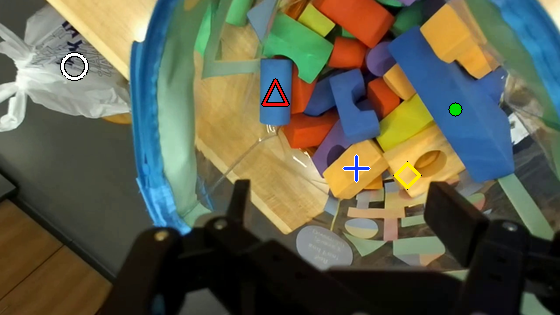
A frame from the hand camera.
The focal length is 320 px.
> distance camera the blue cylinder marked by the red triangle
15.0 inches.
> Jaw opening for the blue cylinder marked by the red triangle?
1.5 inches.
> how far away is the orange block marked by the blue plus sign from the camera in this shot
15.3 inches.
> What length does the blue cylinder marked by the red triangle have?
3.0 inches.
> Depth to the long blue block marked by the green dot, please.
12.1 inches.
